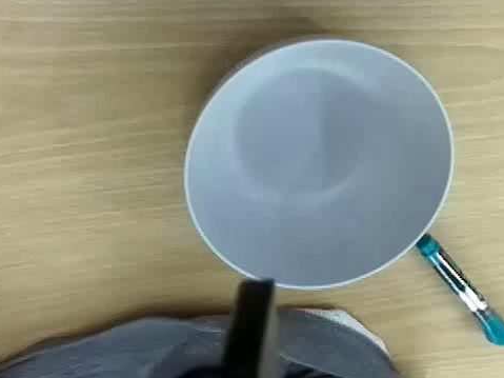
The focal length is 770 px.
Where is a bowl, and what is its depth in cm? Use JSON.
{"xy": [318, 154], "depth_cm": 53.8}
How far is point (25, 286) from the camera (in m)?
0.542
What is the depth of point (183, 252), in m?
0.559
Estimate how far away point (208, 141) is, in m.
0.491
